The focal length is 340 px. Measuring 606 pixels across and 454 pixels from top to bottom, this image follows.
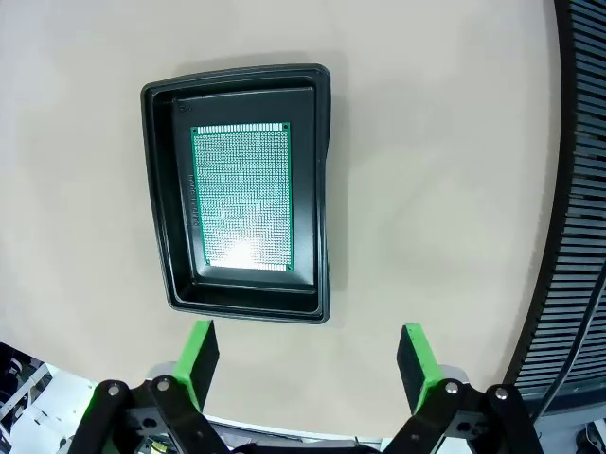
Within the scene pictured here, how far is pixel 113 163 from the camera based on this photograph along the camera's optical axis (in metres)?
0.28

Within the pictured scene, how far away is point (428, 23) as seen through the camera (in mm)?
197

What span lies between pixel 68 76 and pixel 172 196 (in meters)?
0.18

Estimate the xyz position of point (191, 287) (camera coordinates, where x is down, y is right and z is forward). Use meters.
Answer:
(0.046, -0.100, 0.293)

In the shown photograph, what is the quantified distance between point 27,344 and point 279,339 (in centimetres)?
47.7

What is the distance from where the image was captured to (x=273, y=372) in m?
0.33

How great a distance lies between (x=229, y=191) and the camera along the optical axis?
0.27 m

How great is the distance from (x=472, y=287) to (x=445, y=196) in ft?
0.28

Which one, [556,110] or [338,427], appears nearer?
[556,110]

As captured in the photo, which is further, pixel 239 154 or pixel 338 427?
pixel 338 427

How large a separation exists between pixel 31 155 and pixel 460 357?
19.89 inches

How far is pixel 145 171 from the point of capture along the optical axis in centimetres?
27.4

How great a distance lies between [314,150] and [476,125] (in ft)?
0.40

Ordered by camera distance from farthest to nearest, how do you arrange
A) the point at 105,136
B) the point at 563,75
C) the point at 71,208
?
1. the point at 71,208
2. the point at 105,136
3. the point at 563,75

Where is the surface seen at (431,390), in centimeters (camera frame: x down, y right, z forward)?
(4.8, 4.0, 9.2)

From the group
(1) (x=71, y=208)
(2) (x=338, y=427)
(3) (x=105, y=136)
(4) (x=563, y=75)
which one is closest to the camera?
(4) (x=563, y=75)

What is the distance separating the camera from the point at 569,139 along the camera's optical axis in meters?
0.19

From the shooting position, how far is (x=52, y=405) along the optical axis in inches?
20.46

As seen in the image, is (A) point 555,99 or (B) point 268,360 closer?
(A) point 555,99

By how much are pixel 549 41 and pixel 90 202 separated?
1.440ft

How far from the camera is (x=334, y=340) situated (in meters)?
0.30

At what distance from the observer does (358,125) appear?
233 millimetres

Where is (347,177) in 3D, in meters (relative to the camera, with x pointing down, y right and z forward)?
(-0.044, 0.034, 0.248)
